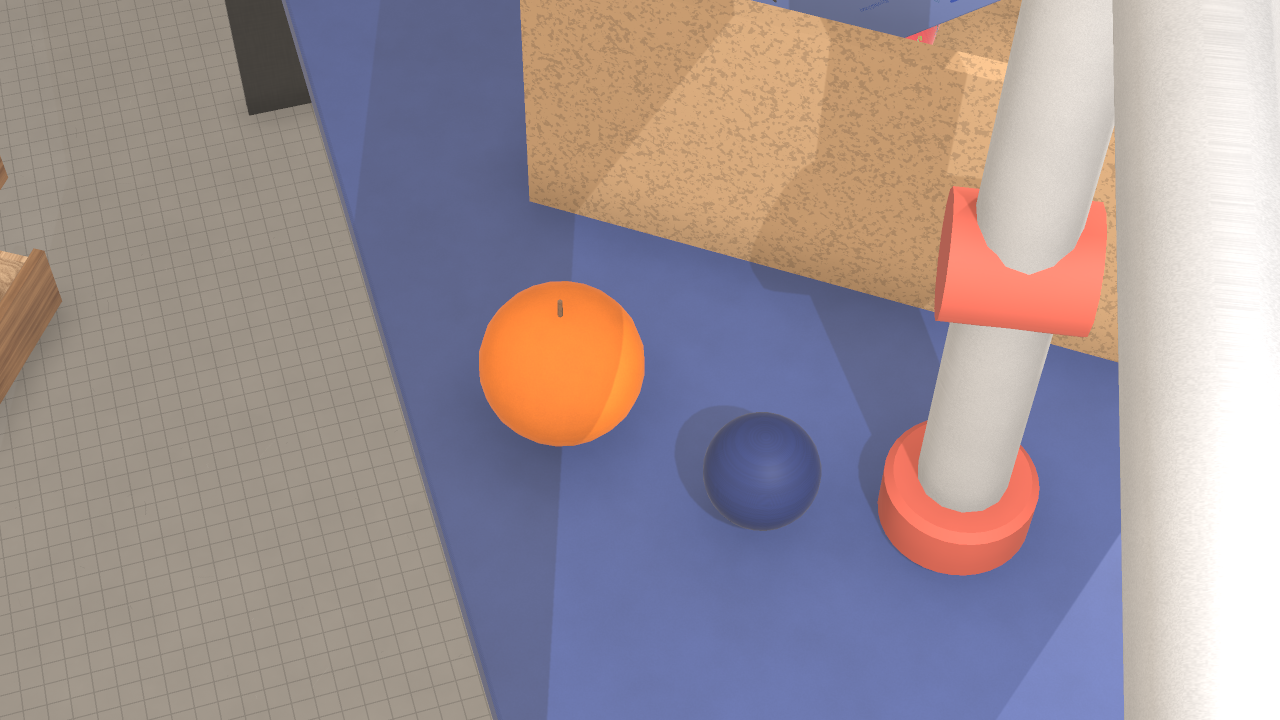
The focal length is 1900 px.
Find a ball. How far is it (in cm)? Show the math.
Location: (762, 471)
Edge pixels: (762, 412), (762, 530)
Span in pixels = 530 - 412 = 118 px
Physical span ≈ 5.5 cm
Distance = focal length × physical span / span in pixels = 1900 × 5.5 / 118 = 88.6 cm
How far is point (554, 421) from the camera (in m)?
0.90
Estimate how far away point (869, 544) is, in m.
0.92
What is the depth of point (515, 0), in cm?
115.2
